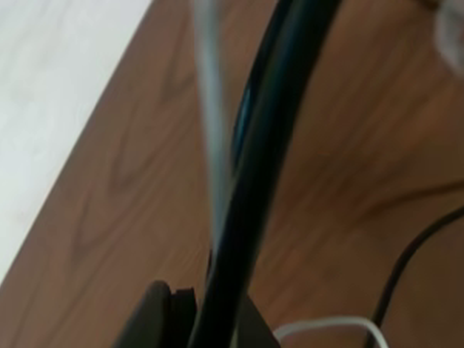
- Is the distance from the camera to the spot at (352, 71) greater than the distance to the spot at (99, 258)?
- nope
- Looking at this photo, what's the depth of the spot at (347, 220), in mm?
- roughly 360 mm
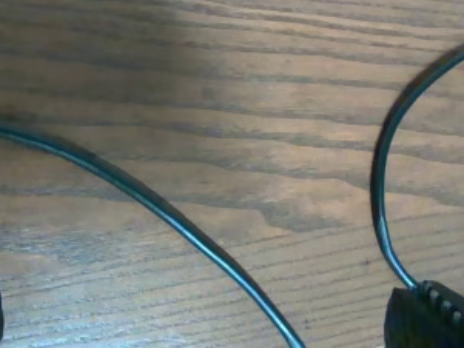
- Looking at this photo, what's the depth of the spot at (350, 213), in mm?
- roughly 221 mm
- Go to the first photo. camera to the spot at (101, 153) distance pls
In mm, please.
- roughly 552 mm
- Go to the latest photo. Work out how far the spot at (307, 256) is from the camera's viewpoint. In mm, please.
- roughly 210 mm
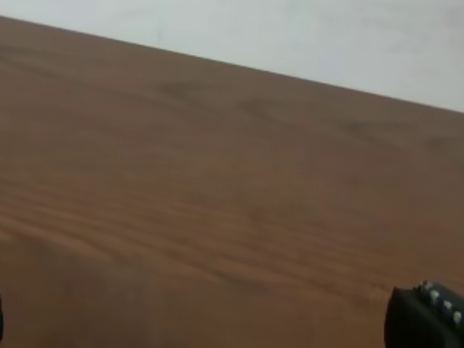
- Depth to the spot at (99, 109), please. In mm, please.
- roughly 462 mm
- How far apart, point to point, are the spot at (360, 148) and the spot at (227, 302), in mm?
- roughly 260 mm
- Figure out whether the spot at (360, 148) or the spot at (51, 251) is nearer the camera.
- the spot at (51, 251)
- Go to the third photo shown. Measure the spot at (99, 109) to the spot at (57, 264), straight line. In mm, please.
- roughly 191 mm
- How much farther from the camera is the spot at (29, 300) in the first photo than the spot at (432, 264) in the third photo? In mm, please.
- 180 mm
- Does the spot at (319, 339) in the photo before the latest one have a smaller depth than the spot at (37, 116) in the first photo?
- yep
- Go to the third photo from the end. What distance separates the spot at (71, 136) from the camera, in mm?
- roughly 578 mm
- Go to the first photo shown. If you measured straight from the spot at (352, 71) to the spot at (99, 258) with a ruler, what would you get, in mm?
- roughly 312 mm
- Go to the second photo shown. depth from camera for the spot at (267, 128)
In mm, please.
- roughly 205 mm
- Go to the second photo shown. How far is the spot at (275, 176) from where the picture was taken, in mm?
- roughly 206 mm
